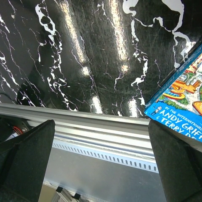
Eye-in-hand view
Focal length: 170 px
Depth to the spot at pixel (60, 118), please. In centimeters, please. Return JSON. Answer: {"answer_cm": 40}
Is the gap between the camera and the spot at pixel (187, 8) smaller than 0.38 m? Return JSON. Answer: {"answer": true}
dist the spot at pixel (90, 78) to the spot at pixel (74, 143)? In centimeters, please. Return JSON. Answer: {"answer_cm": 24}
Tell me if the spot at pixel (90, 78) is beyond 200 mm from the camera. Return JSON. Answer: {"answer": true}
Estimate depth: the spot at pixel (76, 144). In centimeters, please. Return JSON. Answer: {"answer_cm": 45}
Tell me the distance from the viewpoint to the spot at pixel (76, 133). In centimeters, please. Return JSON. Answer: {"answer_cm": 41}
